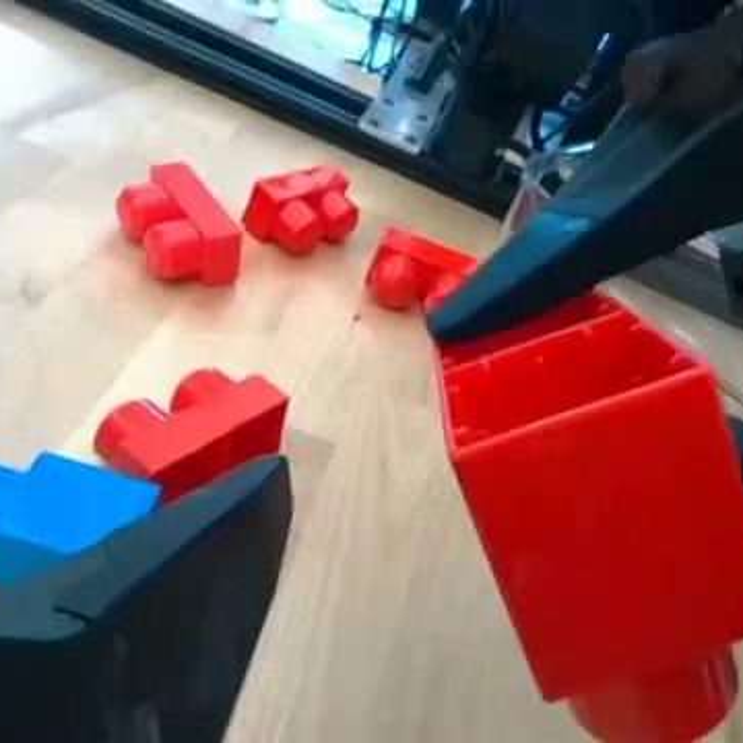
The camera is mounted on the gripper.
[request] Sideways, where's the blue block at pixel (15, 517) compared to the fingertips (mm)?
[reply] Left by 135mm.
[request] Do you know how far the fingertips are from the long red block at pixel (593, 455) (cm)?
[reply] 3.3cm.
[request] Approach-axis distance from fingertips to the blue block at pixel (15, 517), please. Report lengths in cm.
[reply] 6.9cm.
